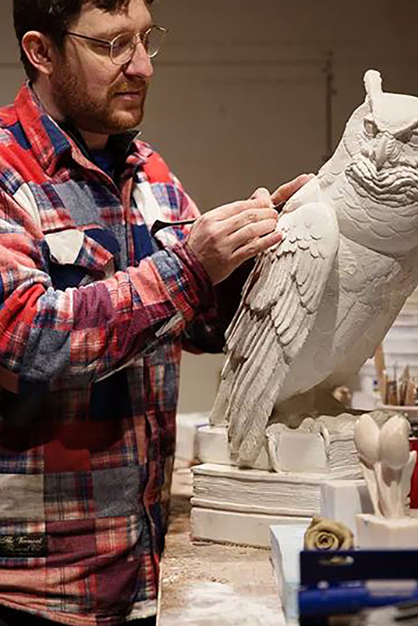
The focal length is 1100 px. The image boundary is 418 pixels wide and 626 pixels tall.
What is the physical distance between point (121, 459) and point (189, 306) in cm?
36

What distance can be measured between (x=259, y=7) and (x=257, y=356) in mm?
1870

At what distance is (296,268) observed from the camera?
78.0 inches

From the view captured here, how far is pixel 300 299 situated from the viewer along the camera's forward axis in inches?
78.2

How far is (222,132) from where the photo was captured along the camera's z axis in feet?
12.1

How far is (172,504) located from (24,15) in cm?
111

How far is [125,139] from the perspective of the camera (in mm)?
2306

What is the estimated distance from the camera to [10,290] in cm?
187

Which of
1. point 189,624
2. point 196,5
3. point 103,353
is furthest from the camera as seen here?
point 196,5

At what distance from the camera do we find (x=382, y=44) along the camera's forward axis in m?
3.60

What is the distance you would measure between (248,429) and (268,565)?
0.92 feet

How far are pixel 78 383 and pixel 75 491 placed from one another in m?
0.25

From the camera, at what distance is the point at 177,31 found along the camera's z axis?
3573 millimetres

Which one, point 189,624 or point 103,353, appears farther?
point 103,353

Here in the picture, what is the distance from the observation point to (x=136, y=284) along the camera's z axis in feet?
6.33

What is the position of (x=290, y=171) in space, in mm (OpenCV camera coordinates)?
(269, -469, 3643)

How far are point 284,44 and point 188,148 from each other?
1.52 ft

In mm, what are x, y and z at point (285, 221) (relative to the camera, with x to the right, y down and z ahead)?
(141, -169, 2033)

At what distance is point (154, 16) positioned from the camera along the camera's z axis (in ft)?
11.4

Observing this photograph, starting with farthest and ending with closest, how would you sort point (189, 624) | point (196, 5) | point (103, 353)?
point (196, 5), point (103, 353), point (189, 624)

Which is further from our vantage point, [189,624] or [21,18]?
[21,18]

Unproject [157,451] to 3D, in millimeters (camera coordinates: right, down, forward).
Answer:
(-104, 282, 2245)
